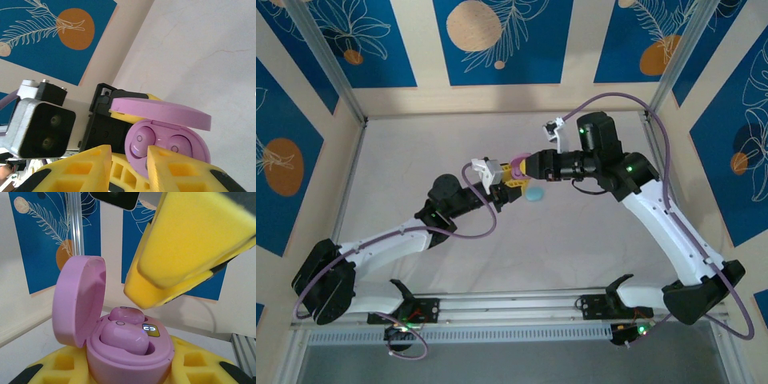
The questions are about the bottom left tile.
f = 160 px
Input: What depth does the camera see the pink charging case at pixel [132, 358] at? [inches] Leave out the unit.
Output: 2.2
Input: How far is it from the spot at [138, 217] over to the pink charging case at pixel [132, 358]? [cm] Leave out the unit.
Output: 65.5
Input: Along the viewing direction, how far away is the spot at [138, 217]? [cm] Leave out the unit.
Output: 63.2
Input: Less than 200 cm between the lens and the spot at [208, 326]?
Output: yes
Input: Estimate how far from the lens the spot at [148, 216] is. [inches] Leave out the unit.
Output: 24.2
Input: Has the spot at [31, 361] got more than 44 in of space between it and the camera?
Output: no
